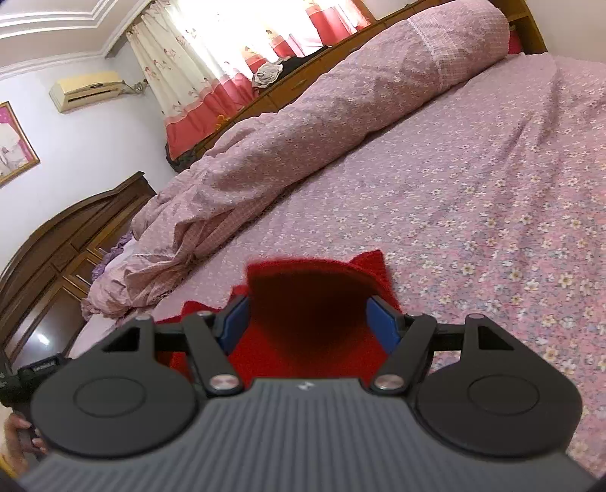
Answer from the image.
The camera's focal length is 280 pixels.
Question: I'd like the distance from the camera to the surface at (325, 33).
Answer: 1.993 metres

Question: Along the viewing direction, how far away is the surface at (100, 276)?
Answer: 1.046 metres

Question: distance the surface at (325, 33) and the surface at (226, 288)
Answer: 2.380 metres

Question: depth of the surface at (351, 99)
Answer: 0.541 metres

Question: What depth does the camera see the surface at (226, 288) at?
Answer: 0.495 metres

